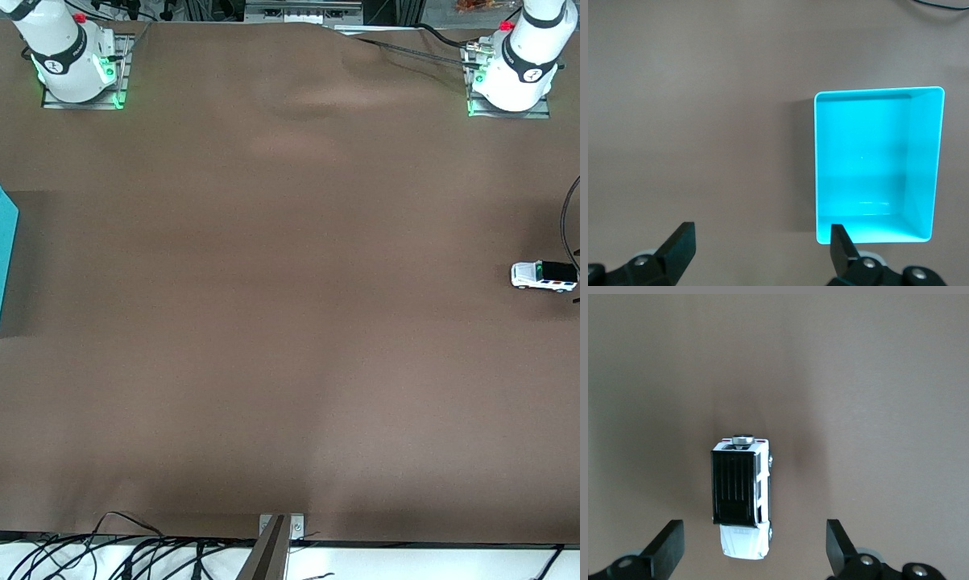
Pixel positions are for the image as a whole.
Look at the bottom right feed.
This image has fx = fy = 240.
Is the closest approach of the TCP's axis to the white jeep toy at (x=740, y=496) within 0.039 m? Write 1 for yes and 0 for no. 1
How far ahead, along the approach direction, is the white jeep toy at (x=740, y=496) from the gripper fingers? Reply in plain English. Depth-wise, along the approach, the white jeep toy at (x=740, y=496) lies in front of the fingers by 0.056 m.
